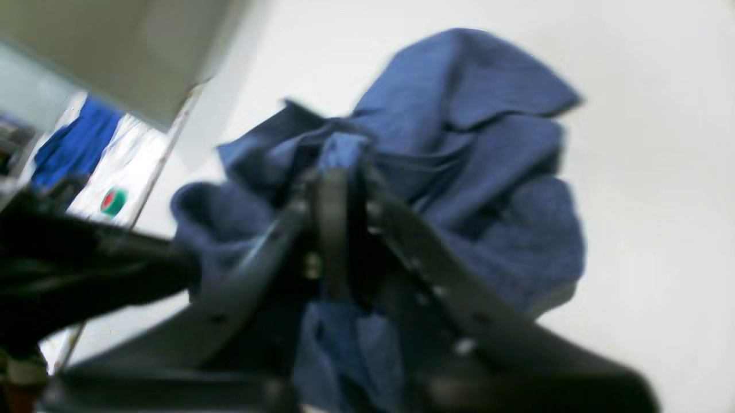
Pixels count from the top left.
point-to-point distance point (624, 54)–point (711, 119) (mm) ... 59
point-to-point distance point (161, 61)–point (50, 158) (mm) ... 470
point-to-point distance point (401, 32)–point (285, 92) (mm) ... 135
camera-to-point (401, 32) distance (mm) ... 278
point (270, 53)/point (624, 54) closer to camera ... point (624, 54)
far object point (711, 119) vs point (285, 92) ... point (285, 92)
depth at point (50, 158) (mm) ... 667
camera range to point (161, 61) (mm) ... 432
